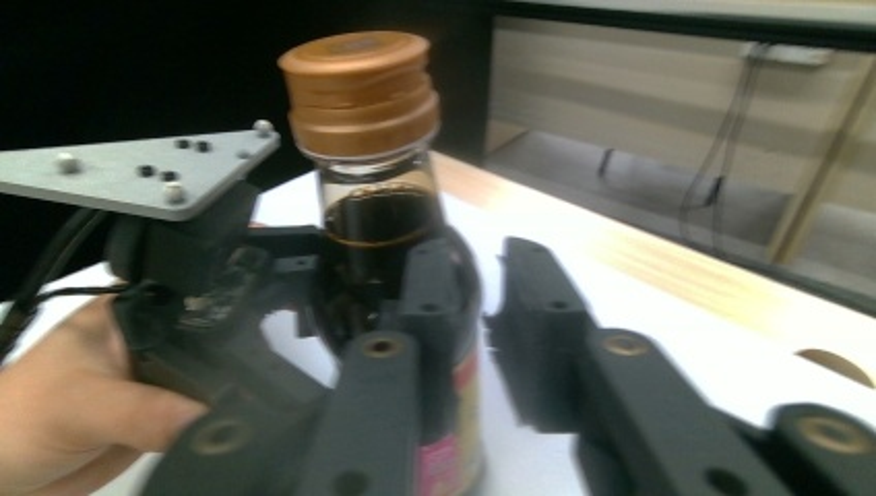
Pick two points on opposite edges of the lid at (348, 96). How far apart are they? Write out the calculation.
True span ≈ 3.8 cm
Opposite edges: (291, 107), (431, 81)
Span in pixels = √((431 - 291)² + (107 - 81)²) = 142 px
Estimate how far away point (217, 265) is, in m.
0.16
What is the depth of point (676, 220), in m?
1.58
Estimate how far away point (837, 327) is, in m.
0.35
